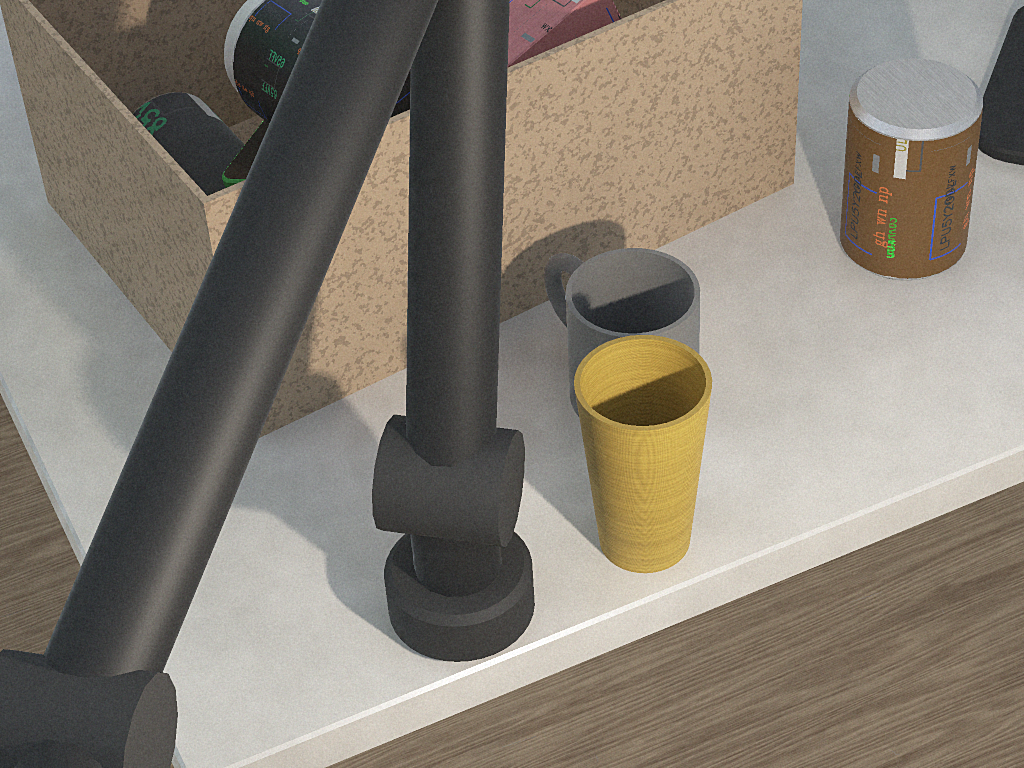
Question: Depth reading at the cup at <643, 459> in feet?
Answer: approx. 3.6 feet

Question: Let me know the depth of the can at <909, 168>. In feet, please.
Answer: approx. 4.2 feet

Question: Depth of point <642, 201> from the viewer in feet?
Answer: approx. 4.4 feet

